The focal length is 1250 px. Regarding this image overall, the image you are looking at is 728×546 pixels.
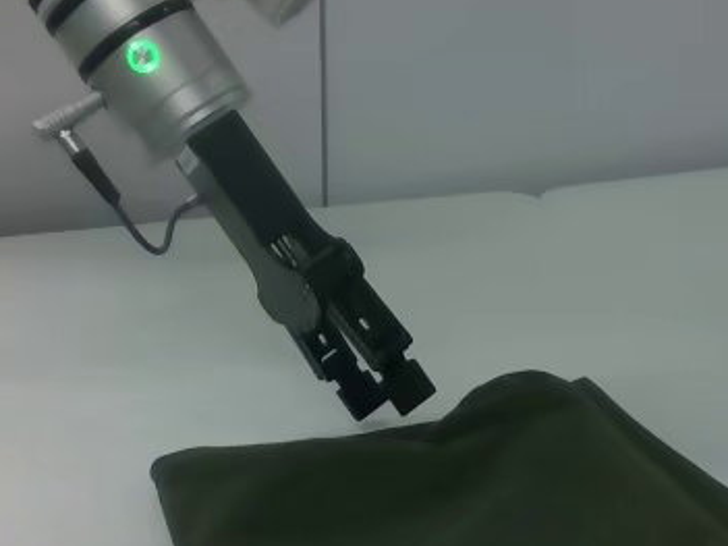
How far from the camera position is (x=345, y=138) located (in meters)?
0.942

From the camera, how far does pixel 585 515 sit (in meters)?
0.526

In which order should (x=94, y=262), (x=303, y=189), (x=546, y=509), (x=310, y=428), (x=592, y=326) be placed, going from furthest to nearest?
(x=303, y=189), (x=94, y=262), (x=592, y=326), (x=310, y=428), (x=546, y=509)

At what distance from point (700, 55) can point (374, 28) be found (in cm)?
26.8

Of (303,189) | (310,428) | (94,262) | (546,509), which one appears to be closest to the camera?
(546,509)

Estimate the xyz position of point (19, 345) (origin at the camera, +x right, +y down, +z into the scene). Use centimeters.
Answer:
(-19.2, 4.1, 71.4)

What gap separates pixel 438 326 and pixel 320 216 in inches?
8.21

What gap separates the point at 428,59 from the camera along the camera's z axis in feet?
3.070

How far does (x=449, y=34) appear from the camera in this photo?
0.932m

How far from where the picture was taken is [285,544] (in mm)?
504

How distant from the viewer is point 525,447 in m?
0.570

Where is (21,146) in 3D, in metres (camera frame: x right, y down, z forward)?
(-0.232, -0.085, 0.878)

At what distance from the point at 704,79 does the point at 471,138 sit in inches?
7.81

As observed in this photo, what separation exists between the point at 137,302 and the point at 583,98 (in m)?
0.404

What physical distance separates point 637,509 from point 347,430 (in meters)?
0.152

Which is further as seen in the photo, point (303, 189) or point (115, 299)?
point (303, 189)

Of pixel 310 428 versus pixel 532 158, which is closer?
pixel 310 428

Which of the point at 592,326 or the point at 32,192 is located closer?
the point at 592,326

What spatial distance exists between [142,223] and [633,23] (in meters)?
0.400

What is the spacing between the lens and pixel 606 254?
0.839 metres

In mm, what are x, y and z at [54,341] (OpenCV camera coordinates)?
(-174, 39, 720)

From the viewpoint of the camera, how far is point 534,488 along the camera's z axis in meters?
0.543

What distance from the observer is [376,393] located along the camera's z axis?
560 mm
